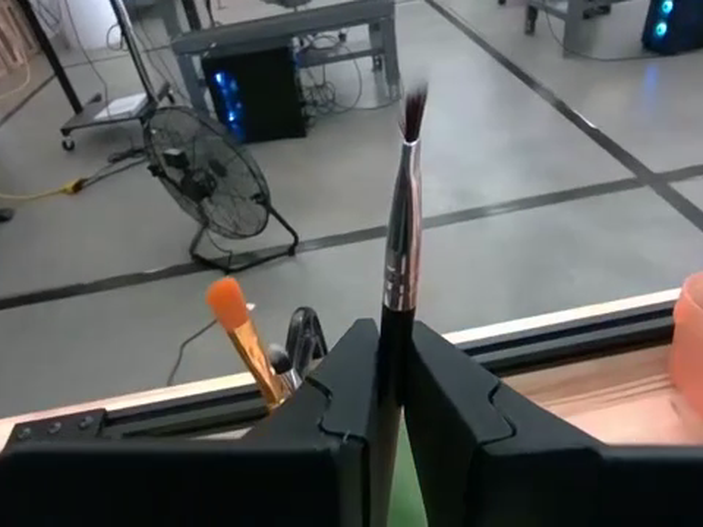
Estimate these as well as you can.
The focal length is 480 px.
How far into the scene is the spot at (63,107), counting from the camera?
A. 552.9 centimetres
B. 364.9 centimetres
B

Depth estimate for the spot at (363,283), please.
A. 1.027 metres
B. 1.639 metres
B

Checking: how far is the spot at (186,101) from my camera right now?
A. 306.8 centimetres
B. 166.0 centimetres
A

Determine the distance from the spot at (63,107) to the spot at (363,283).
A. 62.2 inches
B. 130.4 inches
B

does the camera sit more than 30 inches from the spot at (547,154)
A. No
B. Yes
B

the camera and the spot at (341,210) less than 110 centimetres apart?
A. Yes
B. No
B

